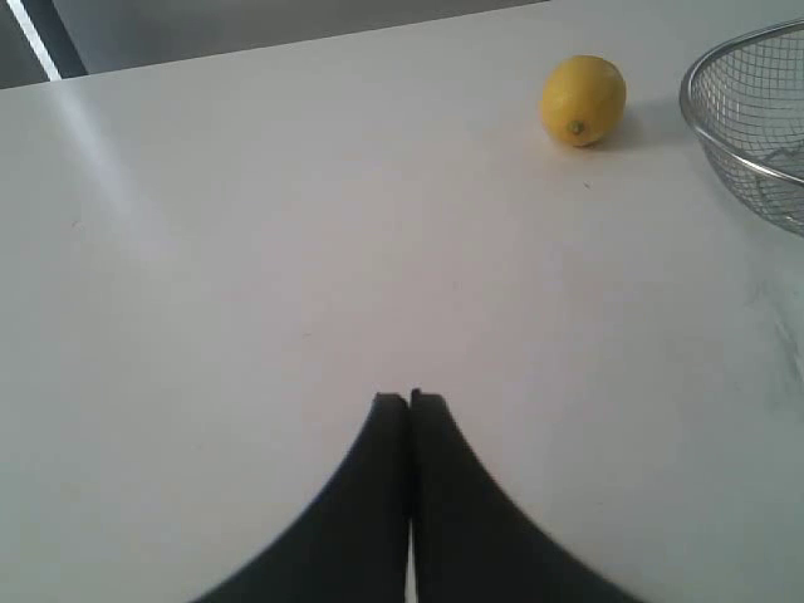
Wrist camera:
How far is the basket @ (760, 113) from the end effector fingertips? Use a full sentence.
Answer: The distance separating the basket from the fingertips is 38.8 centimetres.
How far is the lemon from the end effector fingertips? Use a full sentence.
Answer: The distance separating the lemon from the fingertips is 33.7 centimetres.
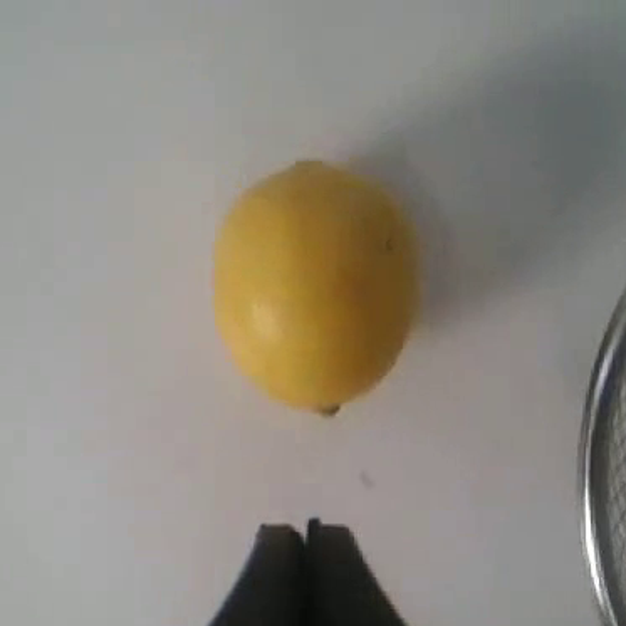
How far is the lemon from the end effector fingertips? Use a full sentence.
Answer: The distance separating the lemon from the fingertips is 10.0 centimetres.
